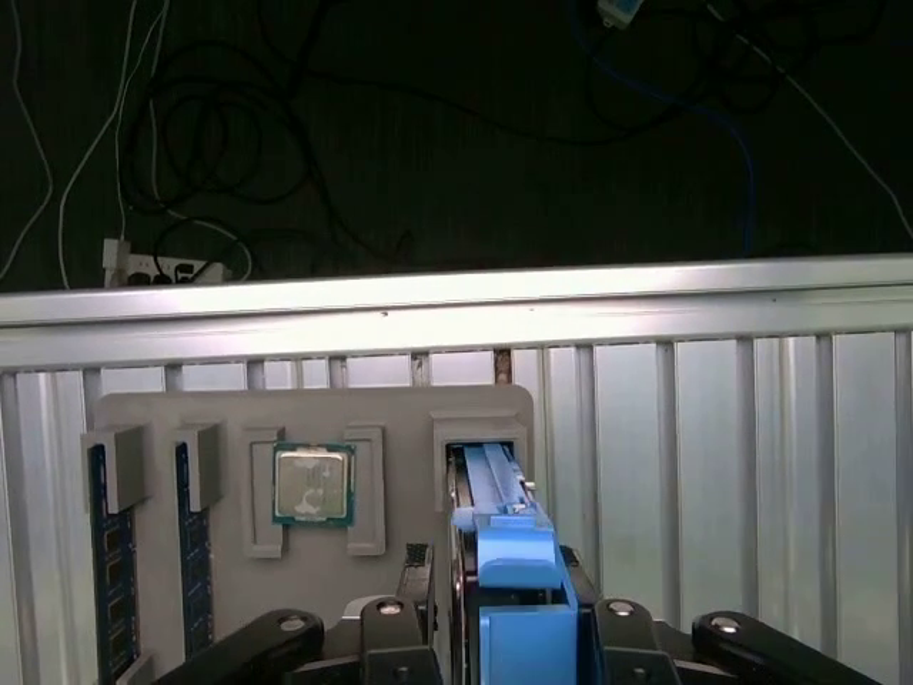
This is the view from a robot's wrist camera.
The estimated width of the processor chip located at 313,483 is four centimetres.
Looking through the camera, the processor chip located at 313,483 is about twenty-six centimetres away.
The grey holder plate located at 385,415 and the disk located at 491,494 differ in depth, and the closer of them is the disk.
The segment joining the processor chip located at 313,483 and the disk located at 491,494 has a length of eleven centimetres.
